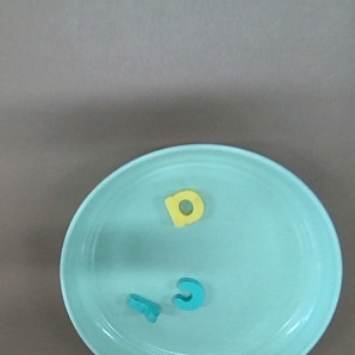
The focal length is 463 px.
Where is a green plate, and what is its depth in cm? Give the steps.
Pixel: (203, 269)
Opposite edges: (63, 299), (339, 240)
Span in pixels = sqrt((339 - 63)^2 + (299 - 240)^2) = 282 px
True span: about 19.8 cm
Depth = focal length * true span / span in pixels = 463 * 19.8 / 282 = 32.5 cm
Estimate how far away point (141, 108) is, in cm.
32.4
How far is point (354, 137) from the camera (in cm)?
31.4
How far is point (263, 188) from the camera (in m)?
0.319
